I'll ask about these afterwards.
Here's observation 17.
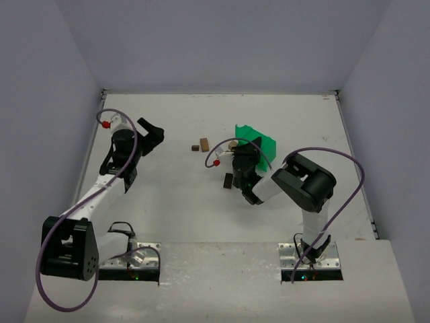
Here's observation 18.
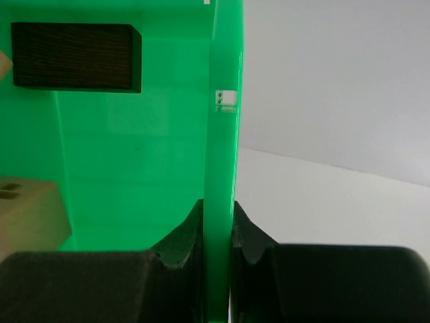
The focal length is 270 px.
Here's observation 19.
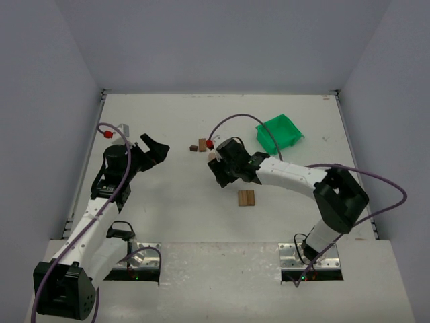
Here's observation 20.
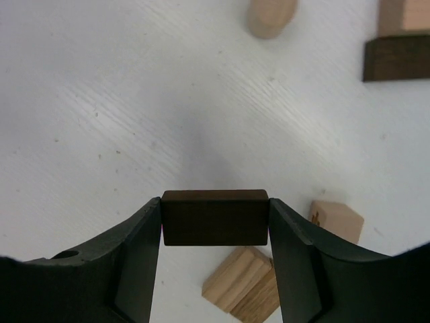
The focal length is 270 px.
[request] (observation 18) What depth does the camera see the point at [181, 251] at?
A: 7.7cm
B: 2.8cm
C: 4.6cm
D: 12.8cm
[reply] A
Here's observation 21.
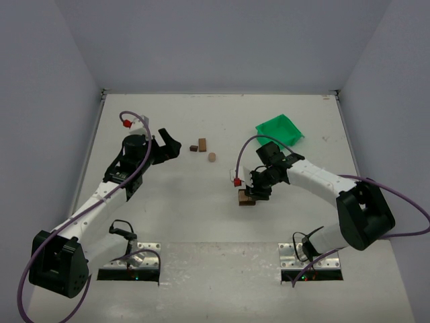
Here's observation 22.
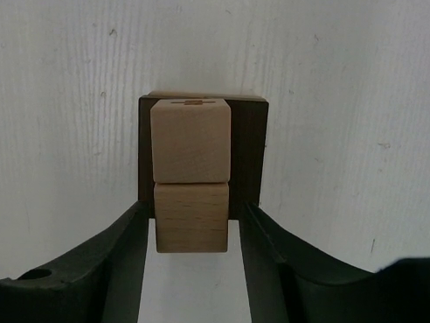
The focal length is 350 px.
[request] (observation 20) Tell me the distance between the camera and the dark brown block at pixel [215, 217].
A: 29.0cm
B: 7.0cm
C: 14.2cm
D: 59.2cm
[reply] C
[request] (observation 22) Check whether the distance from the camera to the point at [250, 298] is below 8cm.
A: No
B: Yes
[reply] A
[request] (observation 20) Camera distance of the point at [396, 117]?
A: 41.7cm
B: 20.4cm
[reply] B
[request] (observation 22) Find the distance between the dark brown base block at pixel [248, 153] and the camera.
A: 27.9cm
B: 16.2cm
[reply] B
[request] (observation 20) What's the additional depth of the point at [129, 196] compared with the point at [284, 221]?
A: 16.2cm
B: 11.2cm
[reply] B
